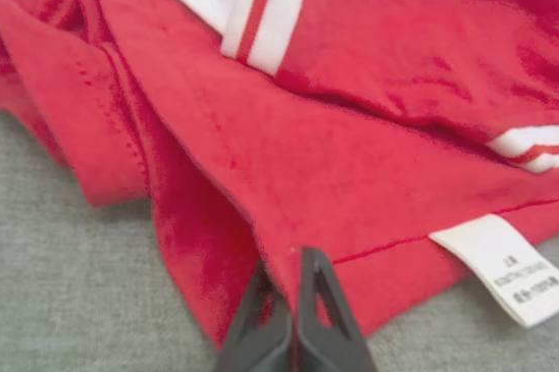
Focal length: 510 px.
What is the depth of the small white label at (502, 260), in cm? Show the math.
Real size ≈ 3.2 cm
Endpoints: (465, 223), (556, 313)
Apparent size = √((556 − 465)² + (313 − 223)²) = 128 px
Distance = focal length × real size / apparent size = 510 × 3.2 / 128 = 12.8 cm
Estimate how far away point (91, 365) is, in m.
0.093
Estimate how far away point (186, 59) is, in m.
0.129
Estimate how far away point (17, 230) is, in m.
0.109
